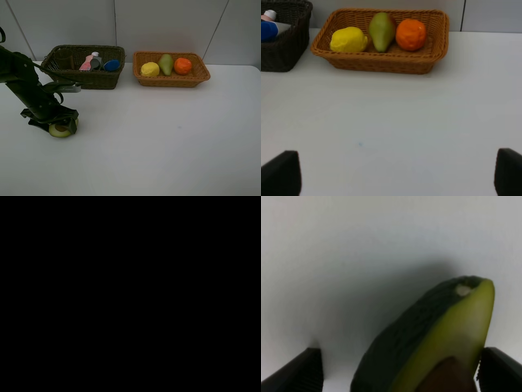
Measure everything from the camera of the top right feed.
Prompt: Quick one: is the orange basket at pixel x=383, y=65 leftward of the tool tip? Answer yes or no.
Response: Yes

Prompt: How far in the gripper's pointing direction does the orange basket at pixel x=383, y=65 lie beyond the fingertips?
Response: Approximately 437 millimetres

